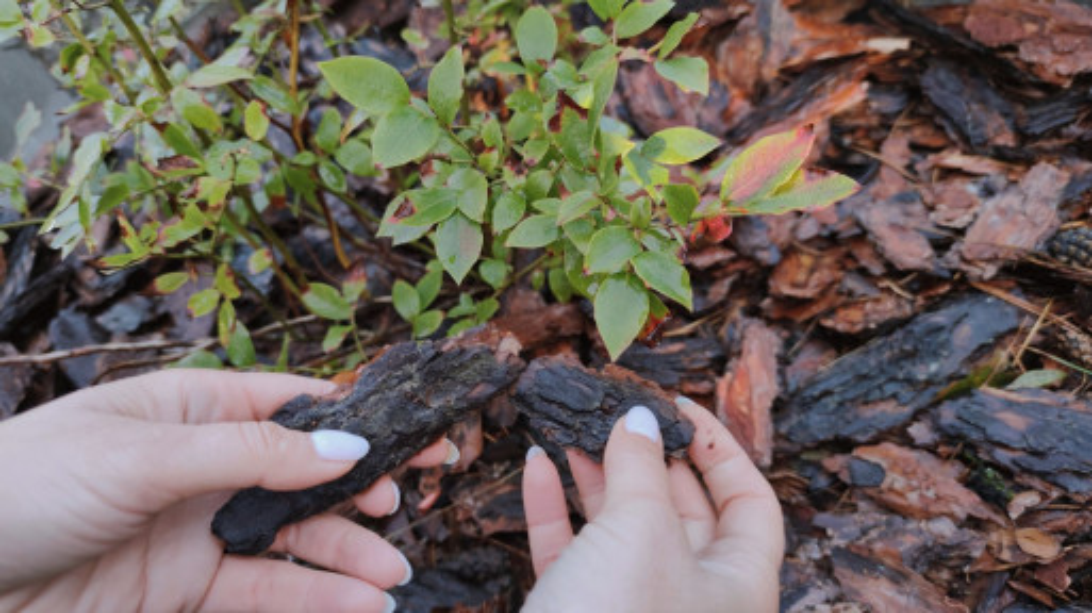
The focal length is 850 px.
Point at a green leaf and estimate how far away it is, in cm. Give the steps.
Location: (803, 194)
Endpoints: (729, 211), (854, 181)
Span in the image = √((854 − 729)² + (211 − 181)²) = 129 px
True span ≈ 4.4 cm
Distance from the camera = focal length × true span ÷ span in the image = 850 × 4.4 ÷ 129 = 29.0 cm
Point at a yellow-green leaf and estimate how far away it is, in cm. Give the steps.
Location: (367, 84)
Endpoints: (320, 64), (407, 101)
Span in the image = √((407 − 320)² + (101 − 64)²) = 95 px
True span ≈ 3.2 cm
Distance from the camera = focal length × true span ÷ span in the image = 850 × 3.2 ÷ 95 = 28.6 cm
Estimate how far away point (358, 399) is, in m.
0.365
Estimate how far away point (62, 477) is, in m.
0.315
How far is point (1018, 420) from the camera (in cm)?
39.8
